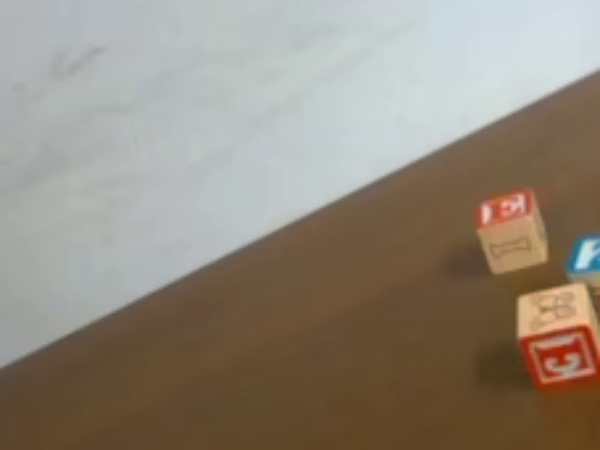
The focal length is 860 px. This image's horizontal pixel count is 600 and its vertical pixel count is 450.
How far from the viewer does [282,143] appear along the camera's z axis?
24.37 inches

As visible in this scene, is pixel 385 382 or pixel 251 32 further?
pixel 251 32

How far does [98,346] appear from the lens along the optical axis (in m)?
0.593

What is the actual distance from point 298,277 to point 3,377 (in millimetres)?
239

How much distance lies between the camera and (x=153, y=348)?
0.551 m

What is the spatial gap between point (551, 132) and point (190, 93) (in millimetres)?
245

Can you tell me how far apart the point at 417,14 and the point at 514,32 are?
74 millimetres

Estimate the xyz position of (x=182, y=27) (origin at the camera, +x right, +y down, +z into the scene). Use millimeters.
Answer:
(-78, -129, 580)

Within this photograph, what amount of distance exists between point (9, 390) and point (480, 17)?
420 mm

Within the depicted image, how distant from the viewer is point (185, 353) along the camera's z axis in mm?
526

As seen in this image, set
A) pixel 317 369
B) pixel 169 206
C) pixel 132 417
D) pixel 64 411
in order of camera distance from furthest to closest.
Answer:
pixel 169 206, pixel 64 411, pixel 132 417, pixel 317 369

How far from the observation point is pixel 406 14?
0.601 metres

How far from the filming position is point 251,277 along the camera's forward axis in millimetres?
580

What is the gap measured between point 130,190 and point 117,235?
0.035m

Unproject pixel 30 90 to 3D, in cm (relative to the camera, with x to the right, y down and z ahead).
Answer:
(-17.9, -8.8, 57.7)

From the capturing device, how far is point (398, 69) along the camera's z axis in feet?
2.018

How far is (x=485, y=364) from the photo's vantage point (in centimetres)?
39.4

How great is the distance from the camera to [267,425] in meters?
0.425

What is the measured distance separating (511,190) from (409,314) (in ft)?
0.405

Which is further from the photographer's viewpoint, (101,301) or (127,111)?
(101,301)

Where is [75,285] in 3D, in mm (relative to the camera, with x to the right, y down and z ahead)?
(-166, 45, 629)

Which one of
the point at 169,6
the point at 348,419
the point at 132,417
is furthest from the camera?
the point at 169,6

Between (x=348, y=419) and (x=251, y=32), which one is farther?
(x=251, y=32)
